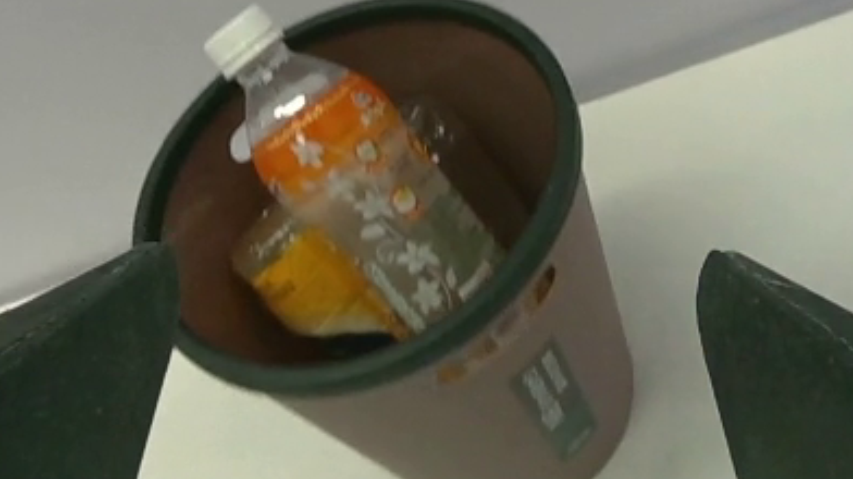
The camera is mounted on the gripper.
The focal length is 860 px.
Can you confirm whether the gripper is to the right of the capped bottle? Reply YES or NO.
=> YES
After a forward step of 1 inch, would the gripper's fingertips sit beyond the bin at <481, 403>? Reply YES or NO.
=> NO
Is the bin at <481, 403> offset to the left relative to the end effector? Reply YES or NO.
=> NO
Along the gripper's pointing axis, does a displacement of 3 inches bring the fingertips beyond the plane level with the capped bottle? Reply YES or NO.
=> NO
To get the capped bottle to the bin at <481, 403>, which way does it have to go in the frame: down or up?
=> down
